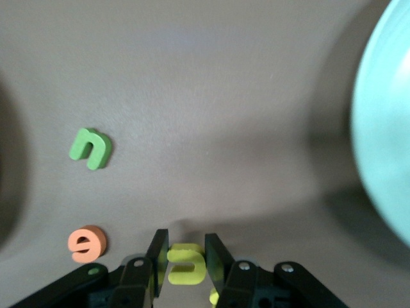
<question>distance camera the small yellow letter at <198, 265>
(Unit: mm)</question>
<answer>around 157 millimetres</answer>
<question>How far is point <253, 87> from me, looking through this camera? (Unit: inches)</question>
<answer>around 6.3 inches</answer>
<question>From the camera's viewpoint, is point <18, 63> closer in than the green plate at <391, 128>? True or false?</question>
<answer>false</answer>
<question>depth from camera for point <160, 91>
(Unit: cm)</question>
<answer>around 16.8 centimetres</answer>
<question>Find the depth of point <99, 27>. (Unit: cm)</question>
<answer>around 16.9 centimetres</answer>
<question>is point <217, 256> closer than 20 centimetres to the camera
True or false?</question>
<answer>true</answer>
